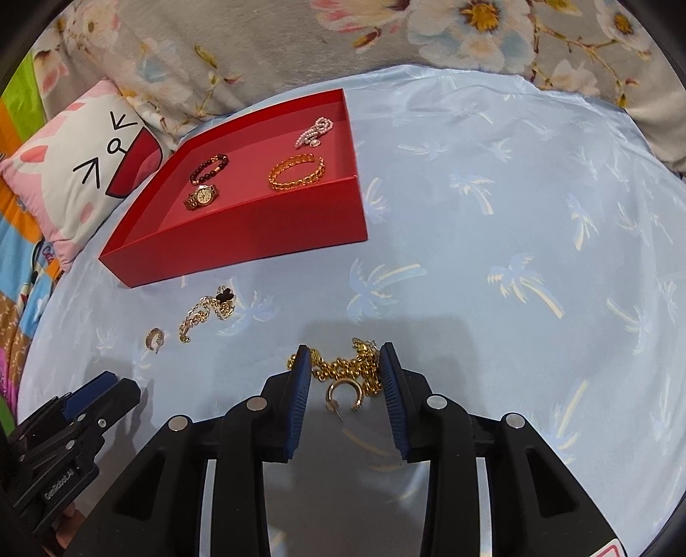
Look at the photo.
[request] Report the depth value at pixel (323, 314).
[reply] approx. 148 mm
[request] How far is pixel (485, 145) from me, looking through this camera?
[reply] approx. 217 mm
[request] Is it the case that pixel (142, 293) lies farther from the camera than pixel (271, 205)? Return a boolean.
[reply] true
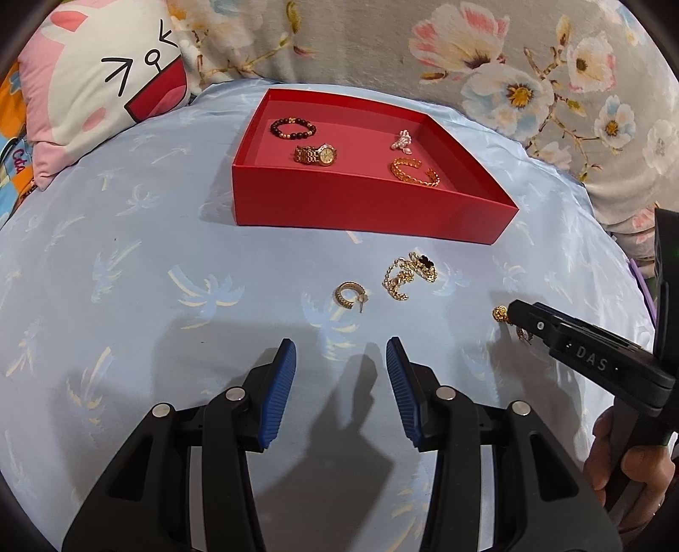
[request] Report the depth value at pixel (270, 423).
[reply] approx. 71 mm
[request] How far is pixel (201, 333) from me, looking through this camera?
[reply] approx. 123 mm
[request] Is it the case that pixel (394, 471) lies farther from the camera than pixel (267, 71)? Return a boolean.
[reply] false
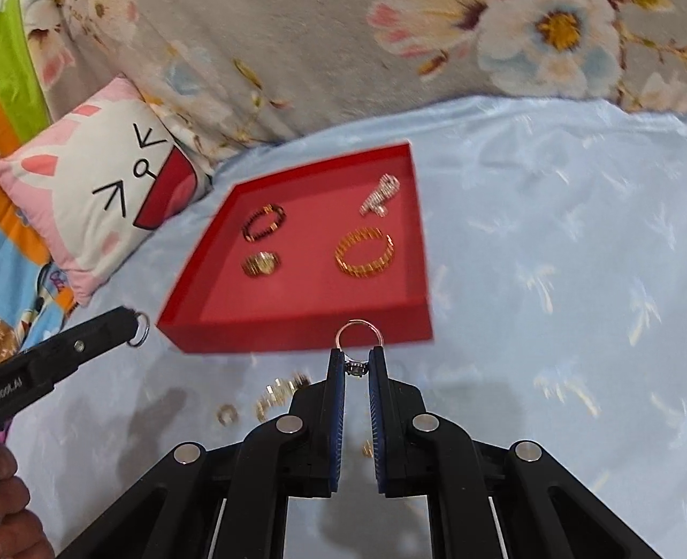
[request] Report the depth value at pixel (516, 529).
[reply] approx. 49 mm
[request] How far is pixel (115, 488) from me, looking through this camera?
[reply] approx. 208 mm
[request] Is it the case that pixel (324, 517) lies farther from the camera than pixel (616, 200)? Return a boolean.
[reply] false
